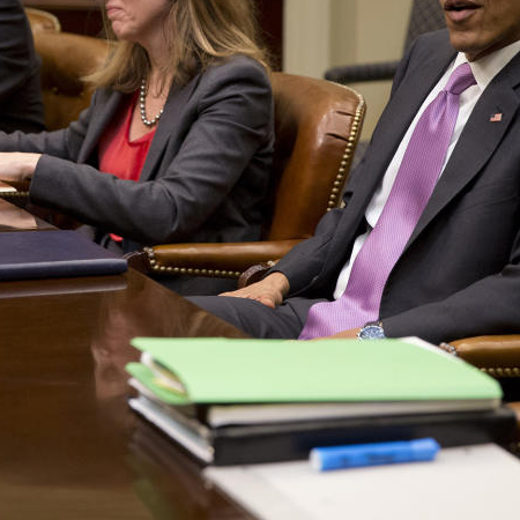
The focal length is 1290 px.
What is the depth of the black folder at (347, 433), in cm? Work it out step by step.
Edge pixels: (135, 411), (516, 426)
Real span across the view ~ 31.4 cm
Span in pixels = sqrt((516 - 135)**2 + (426 - 411)**2) = 381 px
Depth = focal length * real span / span in pixels = 1290 * 31.4 / 381 = 106.3 cm
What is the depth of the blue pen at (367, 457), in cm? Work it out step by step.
Edge pixels: (309, 461), (440, 449)
Real span across the view ~ 10.6 cm
Span in pixels = sqrt((440 - 309)**2 + (461 - 449)**2) = 132 px
Depth = focal length * real span / span in pixels = 1290 * 10.6 / 132 = 103.6 cm
